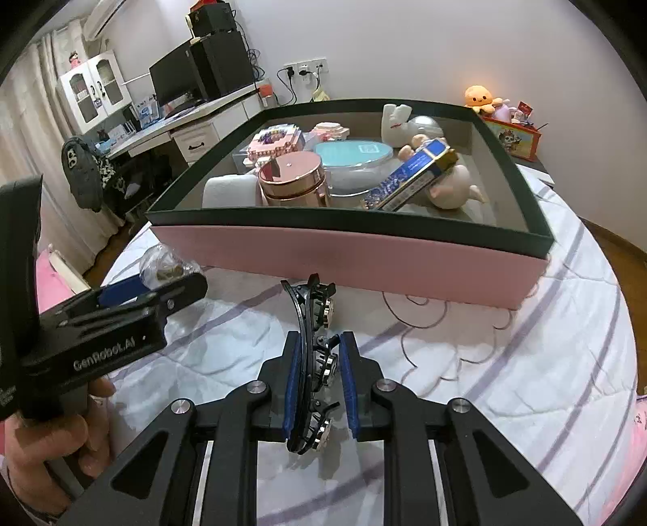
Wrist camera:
estimated 3D distance, the rose-gold tin seen at [291, 178] to the blue carton seen at [409, 178] (inches) = 3.0
the blue carton seen at [409, 178] distance from viewpoint (inches) = 5.9
the black jewelled hair clip seen at [313, 344] depth (from camera) (inches) = 4.4
farther from viewpoint the pink box seen at [344, 255] vs the teal case seen at [352, 156] = teal case
less depth (the spot at [204, 360] vs the spot at [410, 250]) = spot at [410, 250]
